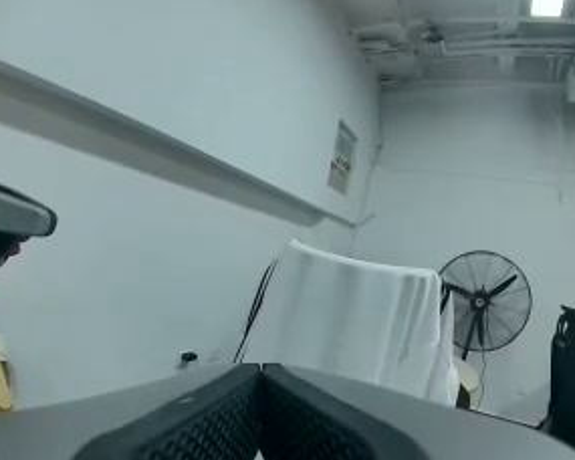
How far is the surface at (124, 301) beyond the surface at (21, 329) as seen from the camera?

0.38 metres

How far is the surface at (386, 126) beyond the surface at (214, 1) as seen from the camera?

1.89 metres

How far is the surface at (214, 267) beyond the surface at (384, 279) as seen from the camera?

1.27 metres

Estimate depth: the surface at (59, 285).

1.03 metres

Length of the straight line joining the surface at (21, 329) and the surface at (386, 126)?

3.36 metres

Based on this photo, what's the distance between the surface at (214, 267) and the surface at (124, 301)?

0.57 metres

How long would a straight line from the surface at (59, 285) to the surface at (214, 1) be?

1.44 metres

